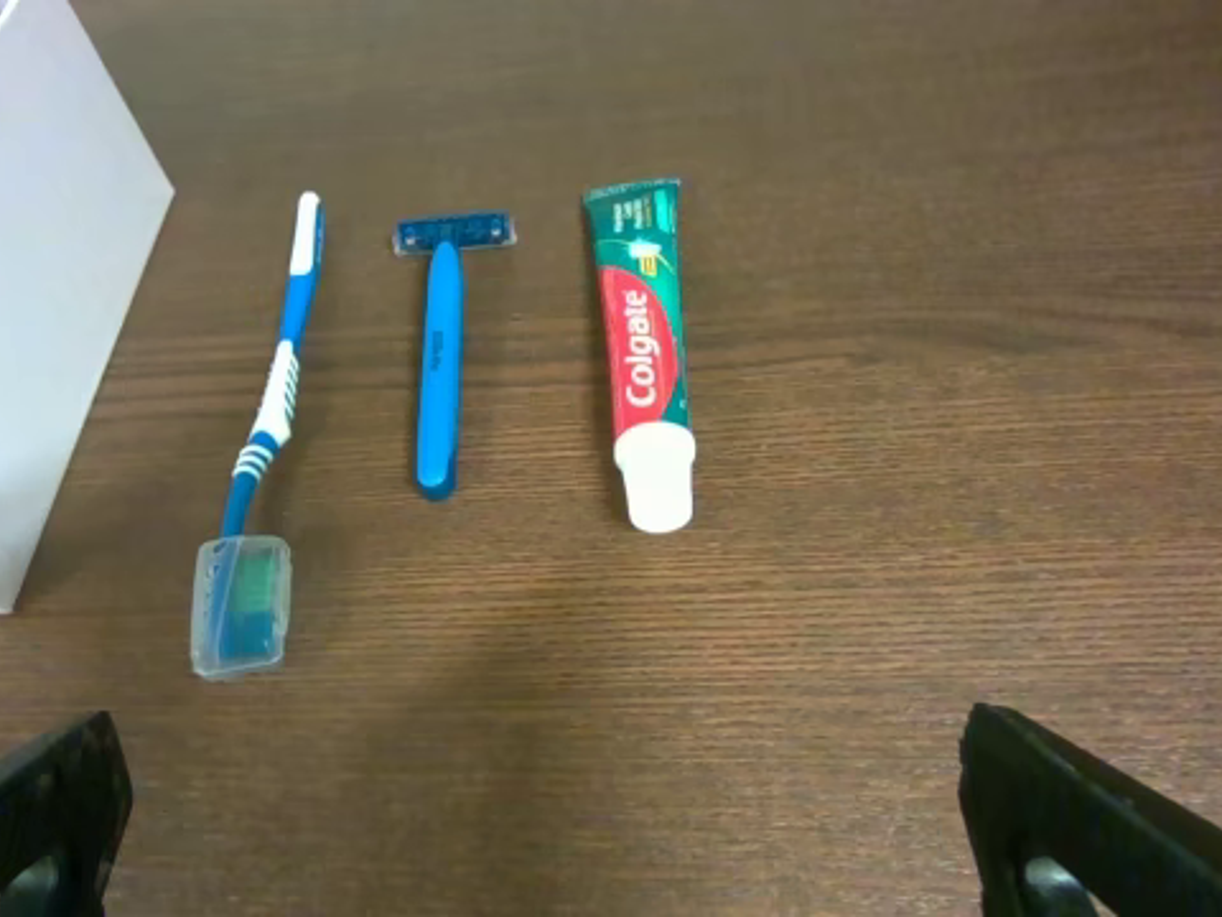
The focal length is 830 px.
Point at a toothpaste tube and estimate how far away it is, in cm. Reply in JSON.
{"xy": [627, 212], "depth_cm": 28.3}
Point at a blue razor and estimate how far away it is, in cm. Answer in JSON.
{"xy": [436, 238], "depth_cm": 29.9}
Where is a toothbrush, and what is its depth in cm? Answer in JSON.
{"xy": [271, 429], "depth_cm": 24.9}
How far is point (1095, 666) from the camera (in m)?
0.191
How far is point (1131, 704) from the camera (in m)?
0.185
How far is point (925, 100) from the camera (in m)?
0.318
